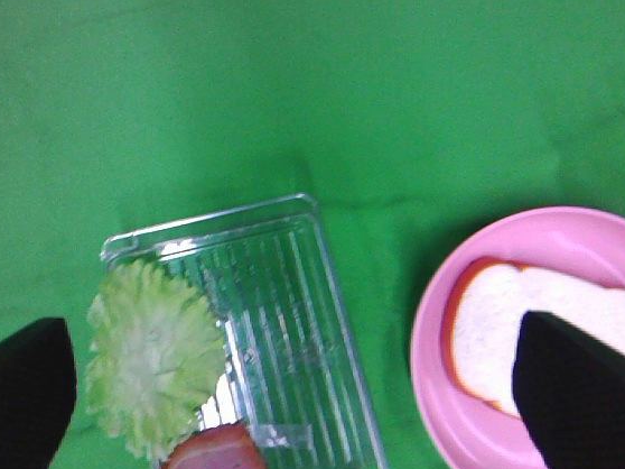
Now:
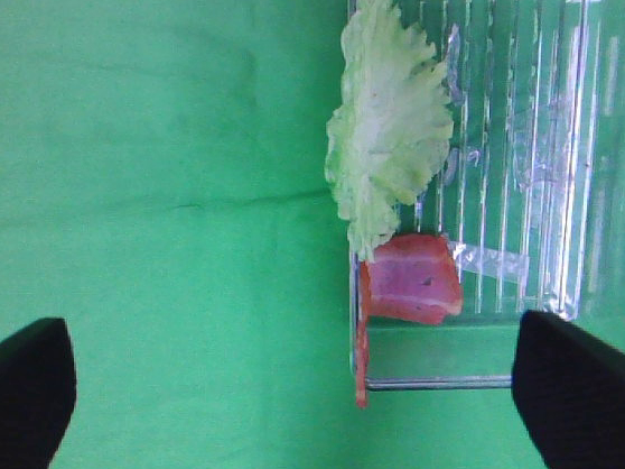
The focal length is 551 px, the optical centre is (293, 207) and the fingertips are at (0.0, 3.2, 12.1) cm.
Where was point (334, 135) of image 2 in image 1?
[91, 380]
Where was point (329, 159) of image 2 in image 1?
[90, 398]
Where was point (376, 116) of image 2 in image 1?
[157, 346]
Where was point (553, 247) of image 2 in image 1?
[325, 412]
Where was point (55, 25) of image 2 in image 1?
out of view
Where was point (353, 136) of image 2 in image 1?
[119, 373]
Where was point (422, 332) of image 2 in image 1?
out of view
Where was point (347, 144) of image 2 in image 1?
[111, 380]
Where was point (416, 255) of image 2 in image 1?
[224, 443]
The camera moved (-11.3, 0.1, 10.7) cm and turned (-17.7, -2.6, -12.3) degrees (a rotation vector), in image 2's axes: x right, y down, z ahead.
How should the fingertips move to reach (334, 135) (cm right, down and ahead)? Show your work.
Match in image 1: (91, 380)
Lens distortion: small
Corrected for the turn = (91, 380) rotated by (17.7, 2.6, 12.3) degrees = (113, 163)
Parallax in x = 113 - 334 = -221 px
Pixels from centre = 113 - 293 = -180 px
Depth = (focal length * move right - pixels from centre * move ahead) / parallax = (551 * (-11.3) - (-180) * 10.7) / (-221) = (-6226.3 - (-1926)) / (-221) = -4300.3 / (-221) = 19.5 cm
Right of the camera = (x - centre x) * depth / focal length = (334 - 293) * 19.5 / 551 = 1.5 cm
Down from the camera = (y - centre y) * depth / focal length = (135 - 207) * 19.5 / 551 = -2.5 cm
From the fingertips = (right, down, depth) - fingertips = (1.5, -2.5, 19.5) - (0.0, 3.2, 12.1) = (1.5, -5.7, 7.4) cm
Is that point where the fingertips would close? no
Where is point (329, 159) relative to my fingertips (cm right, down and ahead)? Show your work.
Match in image 1: (90, 398)
Lens distortion: small
Corrected for the turn = (90, 398) rotated by (17.7, 2.6, 12.3) degrees = (110, 179)
Parallax in x = 110 - 329 = -219 px
Pixels from centre = 110 - 293 = -183 px
Depth = (focal length * move right - pixels from centre * move ahead) / parallax = (551 * (-11.3) - (-183) * 10.7) / (-219) = (-6226.3 - (-1958.1)) / (-219) = -4268.2 / (-219) = 19.5 cm
Right of the camera = (x - centre x) * depth / focal length = (329 - 293) * 19.5 / 551 = 1.3 cm
Down from the camera = (y - centre y) * depth / focal length = (159 - 207) * 19.5 / 551 = -1.7 cm
From the fingertips = (right, down, depth) - fingertips = (1.3, -1.7, 19.5) - (0.0, 3.2, 12.1) = (1.3, -4.9, 7.4) cm
Is that point where the fingertips would close? no
